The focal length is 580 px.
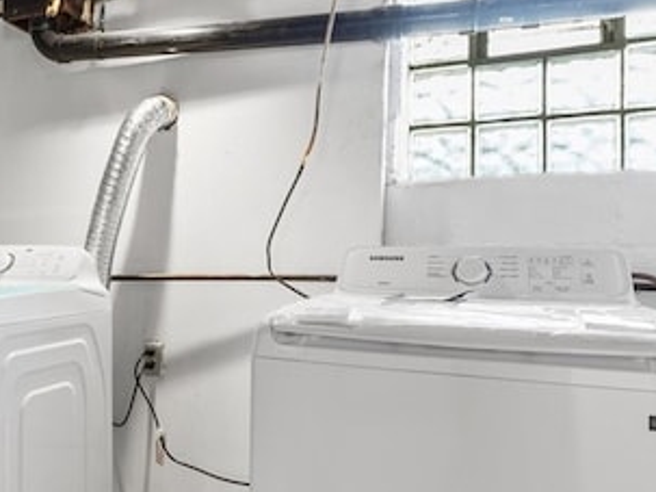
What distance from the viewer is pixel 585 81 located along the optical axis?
6.51ft

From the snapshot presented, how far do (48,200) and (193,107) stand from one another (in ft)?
2.42

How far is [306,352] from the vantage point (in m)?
1.04

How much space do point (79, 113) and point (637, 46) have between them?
187 centimetres

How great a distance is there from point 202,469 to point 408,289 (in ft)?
3.43

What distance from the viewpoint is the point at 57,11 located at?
2.04 metres

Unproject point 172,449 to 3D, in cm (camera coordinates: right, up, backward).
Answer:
(-57, -74, -202)

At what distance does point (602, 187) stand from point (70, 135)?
6.00ft

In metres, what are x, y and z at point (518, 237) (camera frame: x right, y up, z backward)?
(0.52, 0.02, -1.88)

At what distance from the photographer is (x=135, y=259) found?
2.10m

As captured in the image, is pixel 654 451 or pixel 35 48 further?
pixel 35 48

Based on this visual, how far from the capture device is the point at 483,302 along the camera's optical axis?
1.35 m

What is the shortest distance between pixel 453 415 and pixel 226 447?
1.20 meters

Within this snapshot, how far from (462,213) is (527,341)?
0.98 m

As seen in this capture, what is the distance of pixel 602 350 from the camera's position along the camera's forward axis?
3.18 ft

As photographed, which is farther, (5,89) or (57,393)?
(5,89)

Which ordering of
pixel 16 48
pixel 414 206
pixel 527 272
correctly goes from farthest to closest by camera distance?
pixel 16 48 → pixel 414 206 → pixel 527 272

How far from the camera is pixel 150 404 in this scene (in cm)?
205

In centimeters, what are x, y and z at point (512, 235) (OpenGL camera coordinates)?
(51, 3, -189)

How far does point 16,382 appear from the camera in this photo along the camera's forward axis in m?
1.38

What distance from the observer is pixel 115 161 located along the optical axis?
1.91 meters

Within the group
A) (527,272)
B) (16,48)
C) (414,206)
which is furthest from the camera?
(16,48)

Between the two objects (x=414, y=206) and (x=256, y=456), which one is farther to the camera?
(x=414, y=206)
